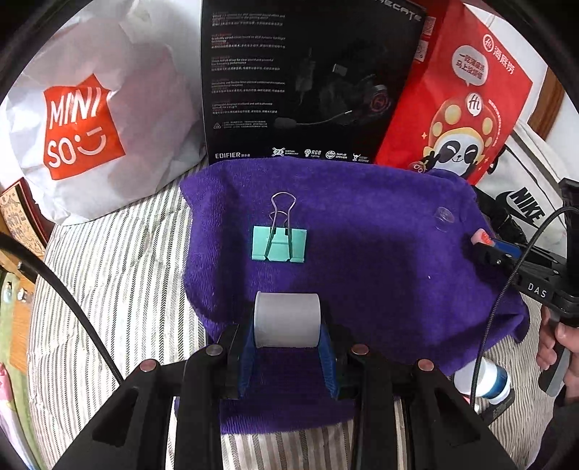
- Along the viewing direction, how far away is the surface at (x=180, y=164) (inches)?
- ~8.3 in.
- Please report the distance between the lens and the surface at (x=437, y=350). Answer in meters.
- ~0.147 m.
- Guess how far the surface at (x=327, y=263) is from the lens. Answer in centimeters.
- ~18.2 cm.
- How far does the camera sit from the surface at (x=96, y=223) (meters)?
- ~0.181 m.
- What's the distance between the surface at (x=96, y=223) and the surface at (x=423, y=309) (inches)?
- ~13.7 in.
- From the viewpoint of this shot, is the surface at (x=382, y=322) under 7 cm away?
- No.
